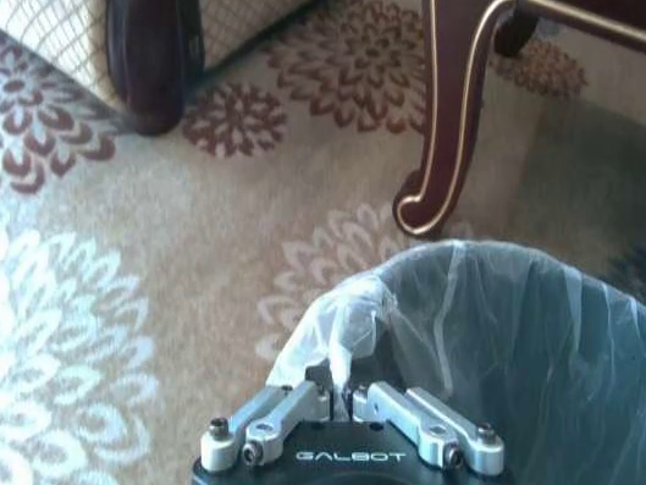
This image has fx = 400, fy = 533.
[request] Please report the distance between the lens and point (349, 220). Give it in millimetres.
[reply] Estimated at 706 millimetres.
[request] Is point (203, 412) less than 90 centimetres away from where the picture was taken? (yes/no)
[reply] Yes.
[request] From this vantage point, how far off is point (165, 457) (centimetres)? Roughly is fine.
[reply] Around 45 centimetres.
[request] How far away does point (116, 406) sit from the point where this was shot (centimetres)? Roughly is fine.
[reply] Roughly 47 centimetres.
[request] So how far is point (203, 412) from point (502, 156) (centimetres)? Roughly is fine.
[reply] I'd say 73 centimetres.
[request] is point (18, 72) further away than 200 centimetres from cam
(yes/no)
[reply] No.
